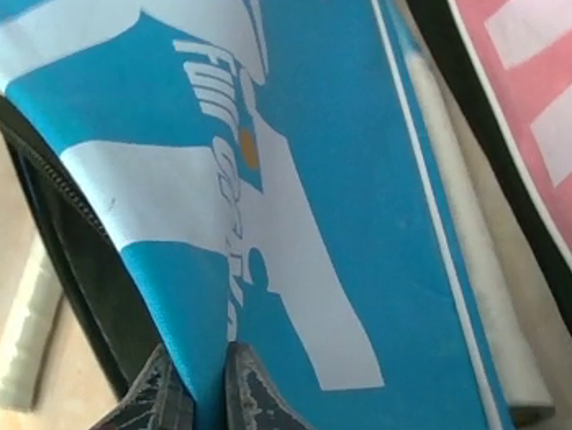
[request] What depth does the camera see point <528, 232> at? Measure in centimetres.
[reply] 26.5
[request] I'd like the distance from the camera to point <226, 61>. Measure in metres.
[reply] 0.184
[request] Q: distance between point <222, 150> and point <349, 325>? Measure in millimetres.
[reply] 55
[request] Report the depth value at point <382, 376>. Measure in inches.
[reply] 7.0
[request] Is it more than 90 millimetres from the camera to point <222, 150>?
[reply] Yes
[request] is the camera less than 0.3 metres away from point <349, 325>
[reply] Yes
